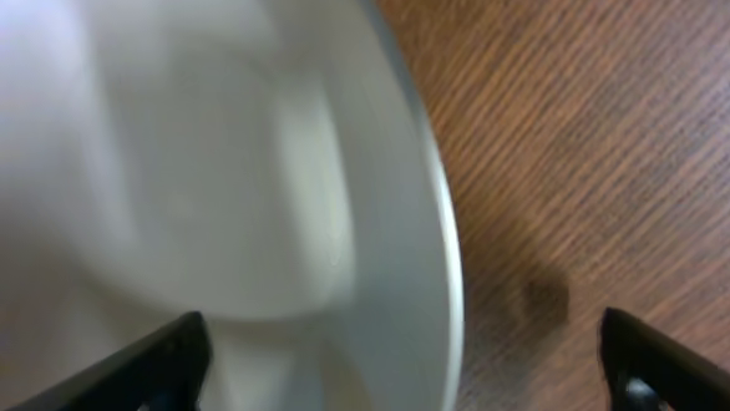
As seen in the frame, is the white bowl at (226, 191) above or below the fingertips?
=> above
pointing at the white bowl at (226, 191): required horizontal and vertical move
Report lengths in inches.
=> 2.2 inches left; 0.6 inches up
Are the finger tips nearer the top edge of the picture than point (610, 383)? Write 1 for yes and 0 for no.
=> 1
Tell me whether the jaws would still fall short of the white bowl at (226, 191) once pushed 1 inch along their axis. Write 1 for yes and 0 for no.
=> 1
